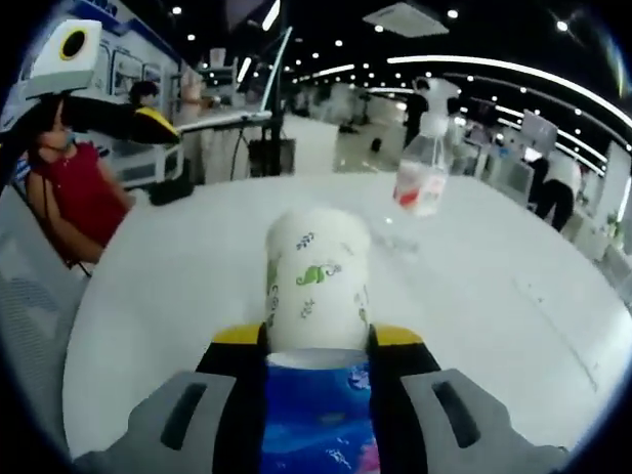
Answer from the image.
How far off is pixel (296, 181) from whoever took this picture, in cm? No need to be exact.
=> Looks like 46 cm.
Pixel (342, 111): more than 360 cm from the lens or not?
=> yes
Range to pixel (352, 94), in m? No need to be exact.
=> Approximately 4.34 m.
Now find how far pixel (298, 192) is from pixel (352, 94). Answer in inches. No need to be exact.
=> I'd say 205 in.
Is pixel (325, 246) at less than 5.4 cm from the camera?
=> no
